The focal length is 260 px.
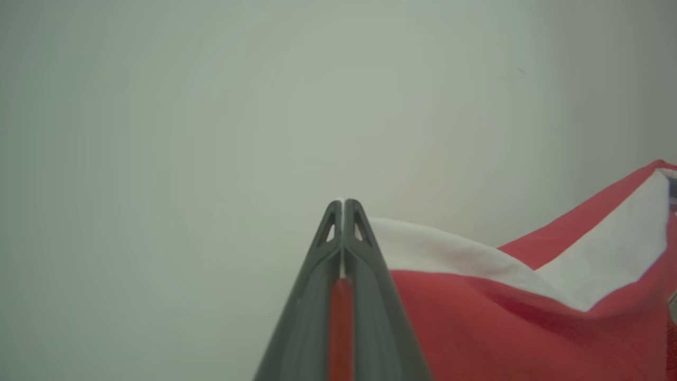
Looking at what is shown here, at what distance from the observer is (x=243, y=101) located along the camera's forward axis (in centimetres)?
37.4

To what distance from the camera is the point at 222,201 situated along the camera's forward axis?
0.374 meters

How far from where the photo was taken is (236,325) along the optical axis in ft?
1.301

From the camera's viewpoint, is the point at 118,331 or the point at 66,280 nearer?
the point at 66,280

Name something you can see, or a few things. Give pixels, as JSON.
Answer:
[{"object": "white band", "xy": [439, 248]}, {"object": "garment", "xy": [502, 317]}]

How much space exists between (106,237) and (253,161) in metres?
0.212

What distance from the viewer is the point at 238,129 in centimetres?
37.6

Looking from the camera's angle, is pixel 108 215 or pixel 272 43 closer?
pixel 108 215

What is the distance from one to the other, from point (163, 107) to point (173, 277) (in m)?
0.232

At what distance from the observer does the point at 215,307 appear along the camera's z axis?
0.376 meters

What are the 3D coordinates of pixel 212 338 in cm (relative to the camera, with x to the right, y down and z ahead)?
(-19.4, 20.8, 38.1)

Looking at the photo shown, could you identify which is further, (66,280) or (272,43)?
(272,43)

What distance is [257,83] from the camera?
1.244ft

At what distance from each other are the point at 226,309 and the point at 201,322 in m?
0.037

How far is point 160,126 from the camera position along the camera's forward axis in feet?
1.095

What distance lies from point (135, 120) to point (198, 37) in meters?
0.142

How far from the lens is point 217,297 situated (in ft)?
1.232

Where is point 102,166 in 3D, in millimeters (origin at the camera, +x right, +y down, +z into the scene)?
(-301, -45, 311)
